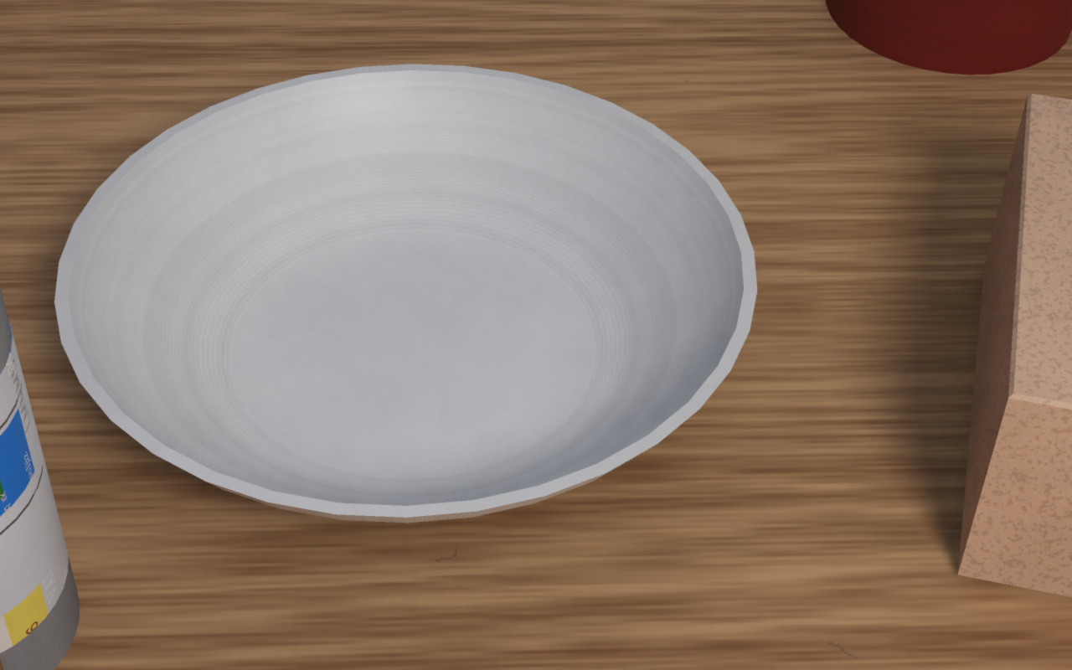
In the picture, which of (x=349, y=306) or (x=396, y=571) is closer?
(x=396, y=571)

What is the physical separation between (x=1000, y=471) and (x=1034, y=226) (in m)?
0.058

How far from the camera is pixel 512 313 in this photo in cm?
41.6

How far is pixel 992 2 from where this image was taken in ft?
1.600

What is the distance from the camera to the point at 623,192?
1.406 feet

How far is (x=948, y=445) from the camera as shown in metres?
0.391

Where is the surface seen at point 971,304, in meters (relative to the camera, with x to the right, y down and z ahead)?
(0.109, -0.008, 0.428)

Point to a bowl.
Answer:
(405, 291)

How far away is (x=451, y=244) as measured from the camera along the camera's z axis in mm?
435

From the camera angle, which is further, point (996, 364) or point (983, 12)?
point (983, 12)

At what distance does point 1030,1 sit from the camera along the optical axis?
49.0 centimetres

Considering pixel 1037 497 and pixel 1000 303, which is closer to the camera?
pixel 1037 497

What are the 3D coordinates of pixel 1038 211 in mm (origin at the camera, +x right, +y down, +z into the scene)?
(108, -27, 368)

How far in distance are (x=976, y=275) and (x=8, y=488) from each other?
0.814ft

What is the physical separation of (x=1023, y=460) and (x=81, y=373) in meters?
0.193

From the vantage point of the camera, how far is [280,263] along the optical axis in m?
0.427

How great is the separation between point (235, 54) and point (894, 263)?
203mm

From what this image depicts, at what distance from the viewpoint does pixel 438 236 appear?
437mm
